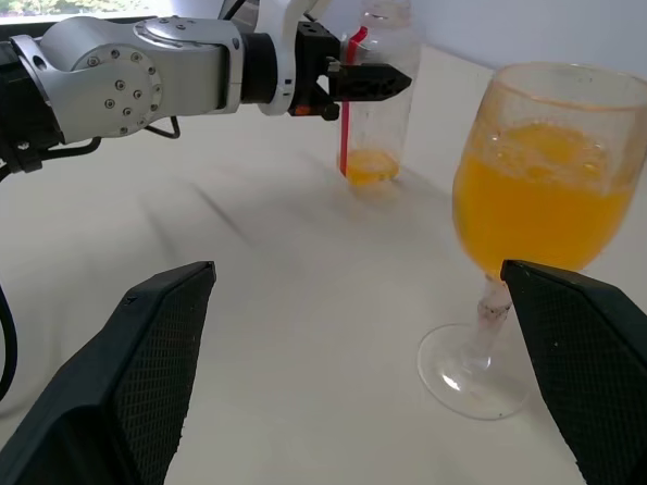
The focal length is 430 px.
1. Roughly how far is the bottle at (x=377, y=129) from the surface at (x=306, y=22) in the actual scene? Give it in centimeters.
11.1
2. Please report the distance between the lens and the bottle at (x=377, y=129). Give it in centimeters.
37.1
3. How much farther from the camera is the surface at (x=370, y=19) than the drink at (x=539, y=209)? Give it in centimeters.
15.0
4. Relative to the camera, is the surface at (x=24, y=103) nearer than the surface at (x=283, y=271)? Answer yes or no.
yes
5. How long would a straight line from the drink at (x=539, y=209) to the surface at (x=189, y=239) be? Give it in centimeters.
26.3
